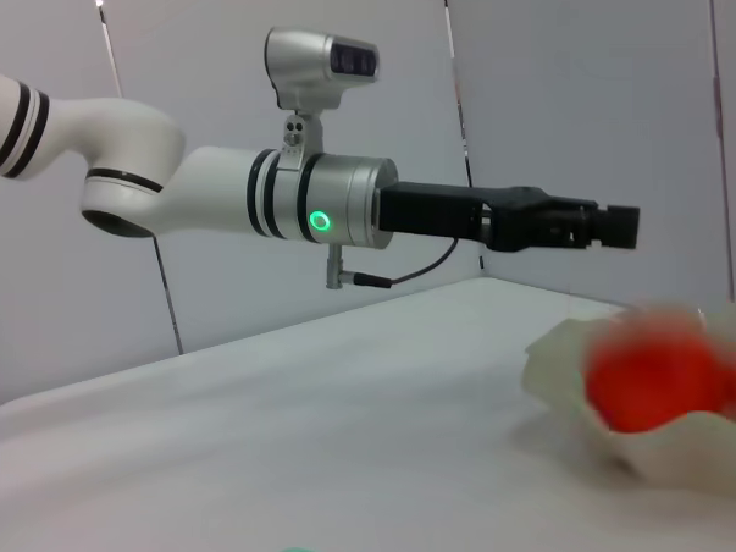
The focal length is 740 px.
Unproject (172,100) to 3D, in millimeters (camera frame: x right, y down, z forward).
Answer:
(-212, -191, 813)

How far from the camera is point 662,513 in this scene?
15.02 inches

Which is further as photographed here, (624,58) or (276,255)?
(276,255)

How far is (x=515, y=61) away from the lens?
2.631 ft

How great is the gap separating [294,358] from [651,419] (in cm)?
41.9

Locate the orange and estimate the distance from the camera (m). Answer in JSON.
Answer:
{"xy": [657, 381], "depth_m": 0.423}

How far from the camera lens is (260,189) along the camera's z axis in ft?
1.575

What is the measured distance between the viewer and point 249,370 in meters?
0.743

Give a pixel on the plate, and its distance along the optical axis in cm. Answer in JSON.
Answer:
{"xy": [559, 358], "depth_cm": 49.9}

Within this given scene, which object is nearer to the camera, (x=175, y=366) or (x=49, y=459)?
(x=49, y=459)

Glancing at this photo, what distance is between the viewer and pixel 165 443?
59.1 centimetres

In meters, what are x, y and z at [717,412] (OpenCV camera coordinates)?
(0.193, 0.075, 0.409)

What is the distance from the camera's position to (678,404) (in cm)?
40.9

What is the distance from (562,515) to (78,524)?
11.91 inches

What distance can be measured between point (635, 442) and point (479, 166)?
0.586 metres

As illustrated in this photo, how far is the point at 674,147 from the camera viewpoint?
0.627 m

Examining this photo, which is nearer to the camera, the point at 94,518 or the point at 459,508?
the point at 459,508

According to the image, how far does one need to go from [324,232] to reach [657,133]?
33.6cm

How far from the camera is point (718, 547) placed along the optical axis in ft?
1.138
